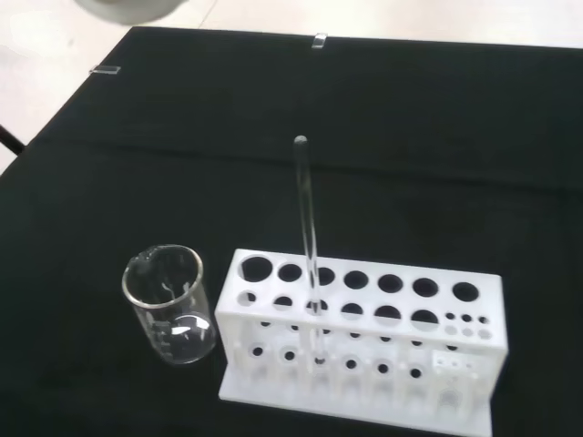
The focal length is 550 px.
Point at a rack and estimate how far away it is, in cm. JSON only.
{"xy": [360, 341], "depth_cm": 52.0}
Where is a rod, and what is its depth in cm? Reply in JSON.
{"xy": [309, 237], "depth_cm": 40.1}
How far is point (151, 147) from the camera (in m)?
0.762
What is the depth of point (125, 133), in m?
0.789
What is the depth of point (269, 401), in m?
0.487
